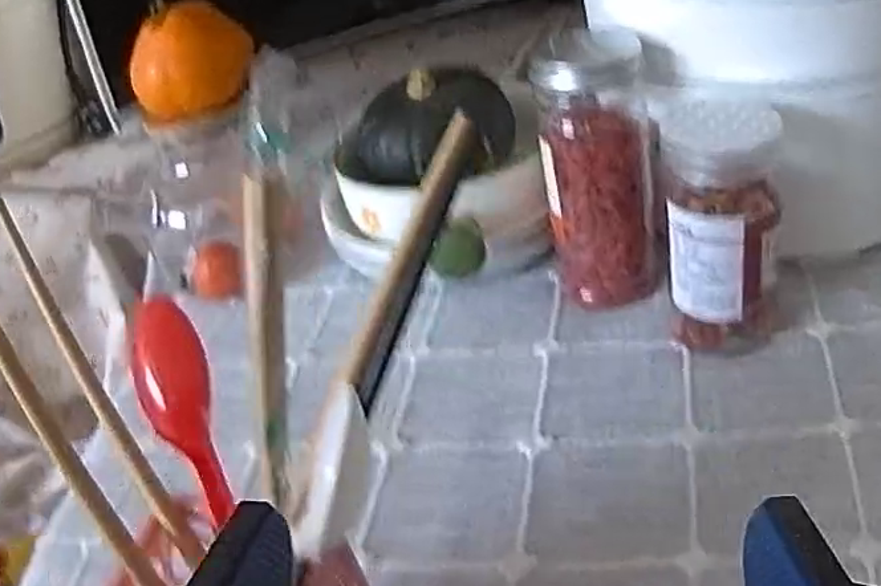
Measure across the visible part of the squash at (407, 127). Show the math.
Actual size ≈ 10.4 cm
Edges: (347, 138), (513, 110)
Size in pixels = √((513 − 347)² + (138 − 110)²) = 168 px
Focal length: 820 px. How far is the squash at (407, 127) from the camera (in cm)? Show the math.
Distance = focal length × actual size ÷ size in pixels = 820 × 10.4 ÷ 168 = 50.8 cm
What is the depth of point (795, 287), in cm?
44.1
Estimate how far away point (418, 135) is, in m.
0.468
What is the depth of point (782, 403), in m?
0.375
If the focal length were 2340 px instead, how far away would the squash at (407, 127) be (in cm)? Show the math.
Distance = focal length × actual size ÷ size in pixels = 2340 × 10.4 ÷ 168 = 144.9 cm
